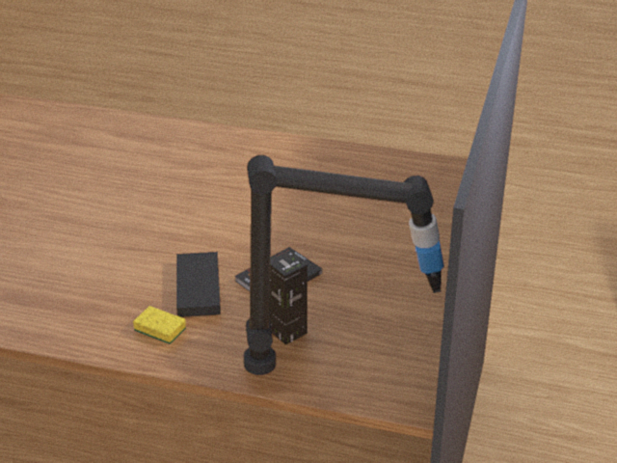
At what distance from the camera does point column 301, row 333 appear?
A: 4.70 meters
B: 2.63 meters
B: 2.63 meters

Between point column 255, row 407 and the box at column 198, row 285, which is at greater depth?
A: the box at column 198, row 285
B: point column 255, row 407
B: point column 255, row 407

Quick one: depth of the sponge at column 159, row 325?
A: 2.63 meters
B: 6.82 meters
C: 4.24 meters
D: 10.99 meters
A: 2.63 meters

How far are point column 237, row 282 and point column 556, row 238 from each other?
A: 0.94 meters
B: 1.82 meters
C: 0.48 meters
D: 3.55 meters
B: 1.82 meters

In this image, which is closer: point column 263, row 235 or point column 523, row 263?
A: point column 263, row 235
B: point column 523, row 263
A: point column 263, row 235

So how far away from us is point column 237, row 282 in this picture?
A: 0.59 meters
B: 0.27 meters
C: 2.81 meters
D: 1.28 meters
C: 2.81 meters

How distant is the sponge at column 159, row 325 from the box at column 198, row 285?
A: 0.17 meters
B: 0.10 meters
A: 0.17 meters

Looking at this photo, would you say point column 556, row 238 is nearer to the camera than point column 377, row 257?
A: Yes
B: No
B: No

